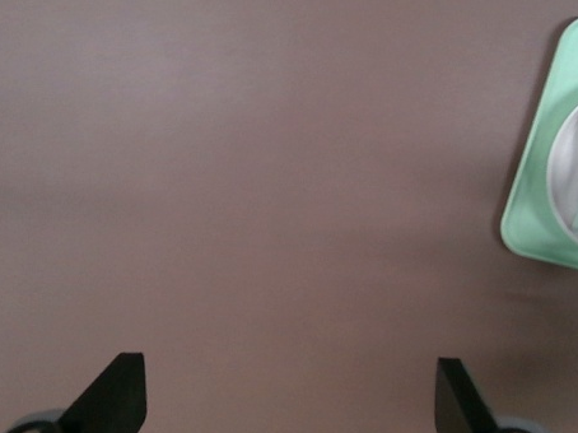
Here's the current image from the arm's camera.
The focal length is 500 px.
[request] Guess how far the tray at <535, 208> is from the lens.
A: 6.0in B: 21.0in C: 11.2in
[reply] B
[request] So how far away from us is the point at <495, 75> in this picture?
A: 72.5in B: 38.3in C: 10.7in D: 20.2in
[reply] D
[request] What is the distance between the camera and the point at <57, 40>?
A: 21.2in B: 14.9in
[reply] A
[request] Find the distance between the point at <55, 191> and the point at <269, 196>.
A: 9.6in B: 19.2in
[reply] A
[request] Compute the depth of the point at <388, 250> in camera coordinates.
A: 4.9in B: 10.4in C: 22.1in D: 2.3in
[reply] C
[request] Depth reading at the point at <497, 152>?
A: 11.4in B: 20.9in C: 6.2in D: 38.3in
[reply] B
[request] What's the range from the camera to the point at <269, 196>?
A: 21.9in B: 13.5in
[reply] A
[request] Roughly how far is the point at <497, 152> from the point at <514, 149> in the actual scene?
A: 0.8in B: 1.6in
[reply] A
